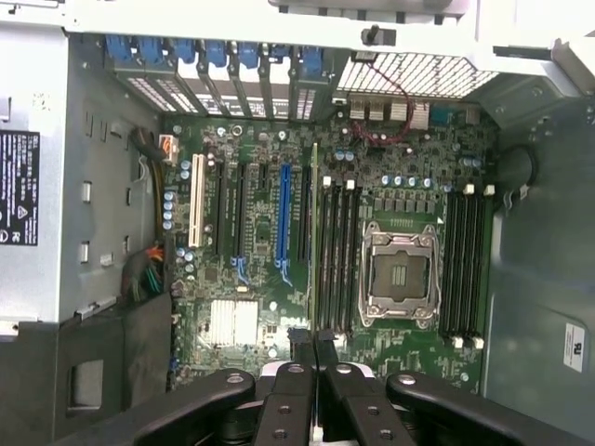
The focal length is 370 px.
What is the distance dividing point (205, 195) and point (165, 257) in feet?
0.227

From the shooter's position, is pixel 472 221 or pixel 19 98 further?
pixel 472 221

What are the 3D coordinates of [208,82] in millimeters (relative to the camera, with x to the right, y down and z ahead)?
(-63, -103, 259)

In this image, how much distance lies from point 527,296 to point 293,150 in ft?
0.796

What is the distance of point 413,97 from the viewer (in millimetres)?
317

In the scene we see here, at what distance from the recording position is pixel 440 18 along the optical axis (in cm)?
37.3

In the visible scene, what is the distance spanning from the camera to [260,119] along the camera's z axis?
13.71 inches

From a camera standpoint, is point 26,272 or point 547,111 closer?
point 26,272

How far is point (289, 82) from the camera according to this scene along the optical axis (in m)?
0.248

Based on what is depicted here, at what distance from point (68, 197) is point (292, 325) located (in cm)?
22.5

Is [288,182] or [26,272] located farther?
[288,182]

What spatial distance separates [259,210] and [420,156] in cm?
16.5

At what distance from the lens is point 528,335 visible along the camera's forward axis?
0.990 feet

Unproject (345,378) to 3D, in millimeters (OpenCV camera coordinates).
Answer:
(14, 43, 102)

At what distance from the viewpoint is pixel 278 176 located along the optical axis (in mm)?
352

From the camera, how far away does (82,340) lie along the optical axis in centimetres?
21.5

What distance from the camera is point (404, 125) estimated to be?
339 mm

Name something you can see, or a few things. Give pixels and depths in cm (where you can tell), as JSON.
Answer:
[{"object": "ram", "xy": [314, 232]}, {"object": "CPU socket", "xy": [400, 274], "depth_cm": 35.6}]
